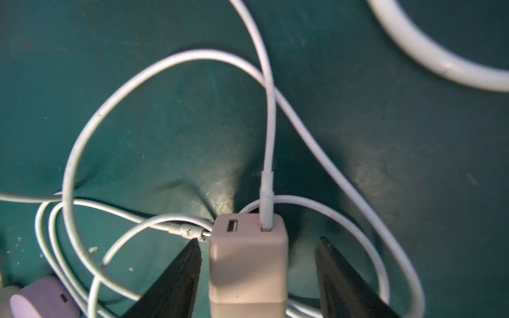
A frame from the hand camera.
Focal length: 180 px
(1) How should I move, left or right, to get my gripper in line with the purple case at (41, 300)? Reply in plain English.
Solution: My answer: left.
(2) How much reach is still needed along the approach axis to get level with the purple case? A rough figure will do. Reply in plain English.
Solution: I'd say 28 mm.
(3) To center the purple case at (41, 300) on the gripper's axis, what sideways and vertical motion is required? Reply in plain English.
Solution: Go 206 mm to the left and 107 mm down.
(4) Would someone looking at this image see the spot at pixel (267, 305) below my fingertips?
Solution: Yes.
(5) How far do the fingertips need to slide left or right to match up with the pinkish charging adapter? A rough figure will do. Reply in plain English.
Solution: Maybe 8 mm to the left.
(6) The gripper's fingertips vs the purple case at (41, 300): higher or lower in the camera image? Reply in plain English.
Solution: In the camera image, the gripper's fingertips appear higher than the purple case at (41, 300).
